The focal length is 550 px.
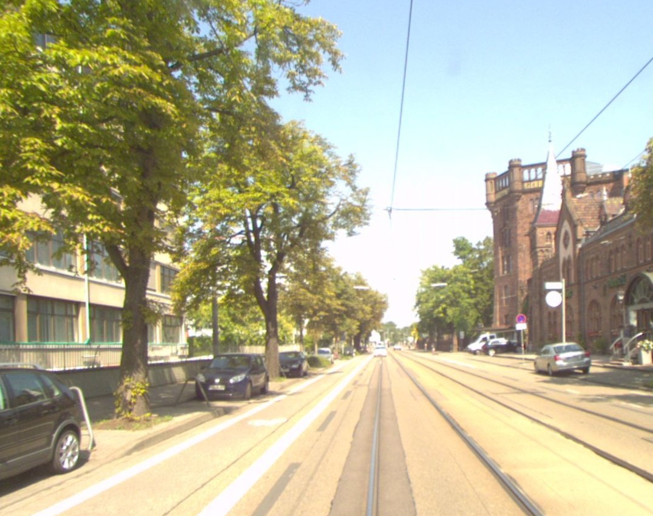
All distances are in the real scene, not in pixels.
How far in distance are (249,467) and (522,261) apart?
6403 centimetres

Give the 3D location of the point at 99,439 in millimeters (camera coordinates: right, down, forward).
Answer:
(-4158, 3368, 10242)

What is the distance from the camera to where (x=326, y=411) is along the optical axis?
540 inches

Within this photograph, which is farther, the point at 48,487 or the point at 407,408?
the point at 407,408

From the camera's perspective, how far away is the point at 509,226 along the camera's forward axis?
6939 centimetres

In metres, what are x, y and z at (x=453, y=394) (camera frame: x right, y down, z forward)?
(4.07, 4.27, 16.71)

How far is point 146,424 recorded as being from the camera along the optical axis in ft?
36.9

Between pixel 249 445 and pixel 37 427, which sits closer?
pixel 37 427

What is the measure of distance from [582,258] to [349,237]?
68.5 feet

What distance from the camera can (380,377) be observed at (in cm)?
2657

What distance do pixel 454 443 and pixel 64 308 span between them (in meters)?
30.5

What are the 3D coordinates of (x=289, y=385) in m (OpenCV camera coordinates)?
(-1.49, 5.55, 23.66)

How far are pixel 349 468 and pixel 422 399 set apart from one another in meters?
8.78

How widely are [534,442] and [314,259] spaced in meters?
21.0

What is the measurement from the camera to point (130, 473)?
26.1ft

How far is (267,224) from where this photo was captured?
2427cm

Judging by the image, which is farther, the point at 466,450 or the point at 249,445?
the point at 249,445

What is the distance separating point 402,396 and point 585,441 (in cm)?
871

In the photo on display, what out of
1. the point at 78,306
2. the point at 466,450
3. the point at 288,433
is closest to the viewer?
the point at 466,450

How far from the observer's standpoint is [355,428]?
10.7 m

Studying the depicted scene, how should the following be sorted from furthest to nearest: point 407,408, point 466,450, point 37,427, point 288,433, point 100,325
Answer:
point 100,325 > point 407,408 > point 288,433 > point 466,450 > point 37,427

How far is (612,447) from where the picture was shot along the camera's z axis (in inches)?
312

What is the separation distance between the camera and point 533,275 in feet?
174
